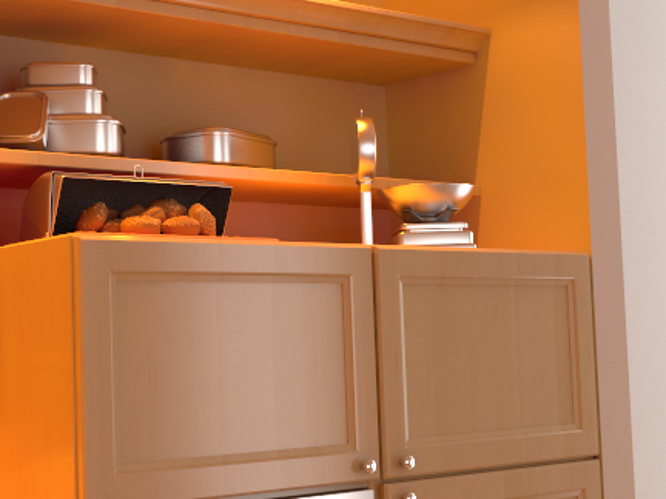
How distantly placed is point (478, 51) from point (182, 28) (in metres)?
0.75

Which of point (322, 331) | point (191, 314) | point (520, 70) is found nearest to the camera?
point (191, 314)

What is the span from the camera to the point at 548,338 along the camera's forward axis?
2721 millimetres

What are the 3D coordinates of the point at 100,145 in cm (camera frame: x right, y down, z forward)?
(-42, -19, 249)

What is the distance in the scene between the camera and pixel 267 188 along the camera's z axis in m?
2.78

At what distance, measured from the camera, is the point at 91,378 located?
2.03 m

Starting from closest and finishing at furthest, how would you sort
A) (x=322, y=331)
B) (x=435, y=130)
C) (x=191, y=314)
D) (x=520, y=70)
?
1. (x=191, y=314)
2. (x=322, y=331)
3. (x=520, y=70)
4. (x=435, y=130)

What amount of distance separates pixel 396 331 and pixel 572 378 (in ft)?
1.63

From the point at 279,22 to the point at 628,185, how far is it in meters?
1.53

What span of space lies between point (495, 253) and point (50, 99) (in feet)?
2.91

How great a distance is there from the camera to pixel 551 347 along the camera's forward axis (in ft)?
8.94

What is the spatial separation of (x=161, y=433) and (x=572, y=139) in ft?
3.89

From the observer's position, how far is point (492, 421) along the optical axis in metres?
2.60

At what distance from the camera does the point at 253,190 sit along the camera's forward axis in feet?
9.17

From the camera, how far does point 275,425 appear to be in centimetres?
226

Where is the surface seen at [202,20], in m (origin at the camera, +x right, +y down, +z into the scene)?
(-0.25, -0.44, 2.60)

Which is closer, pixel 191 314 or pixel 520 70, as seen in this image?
pixel 191 314

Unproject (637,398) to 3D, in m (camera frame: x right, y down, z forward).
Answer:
(0.85, 0.42, 3.84)

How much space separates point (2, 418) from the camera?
2.21 meters

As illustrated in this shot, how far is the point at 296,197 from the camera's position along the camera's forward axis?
116 inches

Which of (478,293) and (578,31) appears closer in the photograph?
(478,293)

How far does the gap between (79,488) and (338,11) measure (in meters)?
1.19

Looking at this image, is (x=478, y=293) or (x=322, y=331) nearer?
(x=322, y=331)
